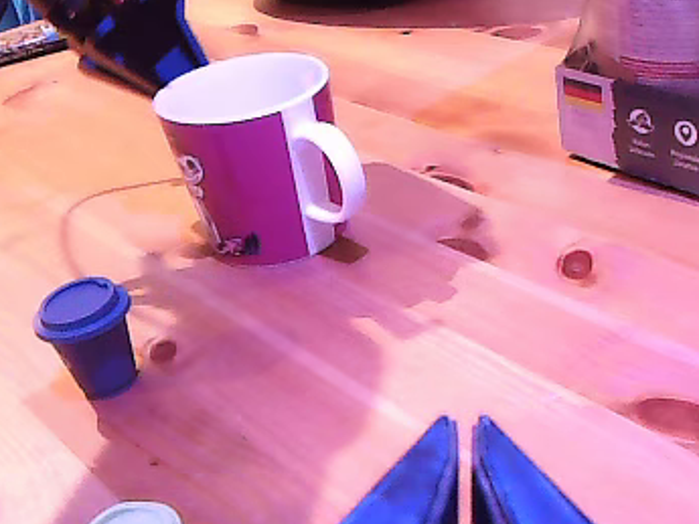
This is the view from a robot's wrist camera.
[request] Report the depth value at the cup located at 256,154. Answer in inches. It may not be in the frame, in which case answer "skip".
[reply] The camera is separated from the cup located at 256,154 by 17.1 in.
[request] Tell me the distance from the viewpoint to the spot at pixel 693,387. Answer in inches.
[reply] The spot at pixel 693,387 appears at a camera distance of 13.4 in.
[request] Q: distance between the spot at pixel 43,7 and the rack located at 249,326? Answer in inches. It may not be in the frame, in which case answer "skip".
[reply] skip
